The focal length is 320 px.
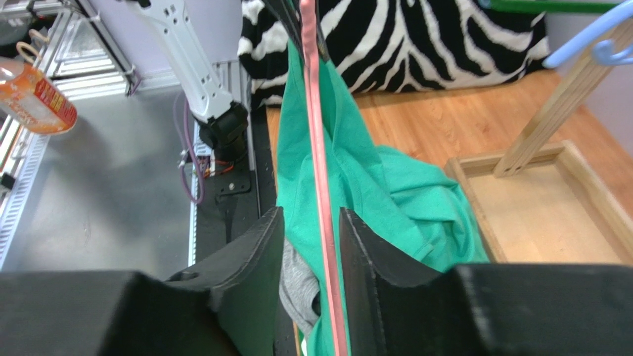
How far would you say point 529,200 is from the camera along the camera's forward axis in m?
0.58

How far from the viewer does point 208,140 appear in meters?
0.57

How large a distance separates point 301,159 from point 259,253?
31.9cm

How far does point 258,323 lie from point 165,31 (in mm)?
461

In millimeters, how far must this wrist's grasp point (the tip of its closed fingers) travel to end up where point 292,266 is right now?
263

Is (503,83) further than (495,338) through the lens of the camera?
Yes

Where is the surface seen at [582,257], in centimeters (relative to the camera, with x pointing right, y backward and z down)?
(44.7, -52.2, 13.3)

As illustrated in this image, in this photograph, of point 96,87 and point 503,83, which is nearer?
point 503,83

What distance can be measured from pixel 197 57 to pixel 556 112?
53.6cm

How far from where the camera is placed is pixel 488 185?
604 millimetres

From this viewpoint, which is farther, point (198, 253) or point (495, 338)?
point (198, 253)

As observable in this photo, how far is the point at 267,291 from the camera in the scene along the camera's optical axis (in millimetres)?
85

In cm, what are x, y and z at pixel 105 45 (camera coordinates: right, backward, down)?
(-47.9, -72.9, -30.3)

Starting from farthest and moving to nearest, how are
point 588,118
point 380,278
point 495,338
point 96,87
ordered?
1. point 96,87
2. point 588,118
3. point 380,278
4. point 495,338

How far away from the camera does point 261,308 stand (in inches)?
3.08

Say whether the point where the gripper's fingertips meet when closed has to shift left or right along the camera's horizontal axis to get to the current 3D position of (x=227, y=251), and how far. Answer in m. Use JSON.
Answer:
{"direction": "left", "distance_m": 0.024}

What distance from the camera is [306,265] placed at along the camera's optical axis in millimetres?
385

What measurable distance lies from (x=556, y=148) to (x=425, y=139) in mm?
235

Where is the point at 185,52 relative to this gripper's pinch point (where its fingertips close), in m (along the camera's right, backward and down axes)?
(-0.179, -0.300, -0.193)

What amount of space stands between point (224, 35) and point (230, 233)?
503 mm

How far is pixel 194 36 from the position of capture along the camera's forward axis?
1.491ft

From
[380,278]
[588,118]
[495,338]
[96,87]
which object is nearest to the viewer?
[495,338]

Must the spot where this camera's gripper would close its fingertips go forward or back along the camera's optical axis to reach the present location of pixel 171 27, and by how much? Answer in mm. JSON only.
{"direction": "forward", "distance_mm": 272}

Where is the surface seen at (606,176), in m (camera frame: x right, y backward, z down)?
(0.566, -0.608, 0.000)

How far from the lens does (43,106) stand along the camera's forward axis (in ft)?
2.17

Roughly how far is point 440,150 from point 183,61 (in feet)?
1.67

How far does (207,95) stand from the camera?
50.5 centimetres
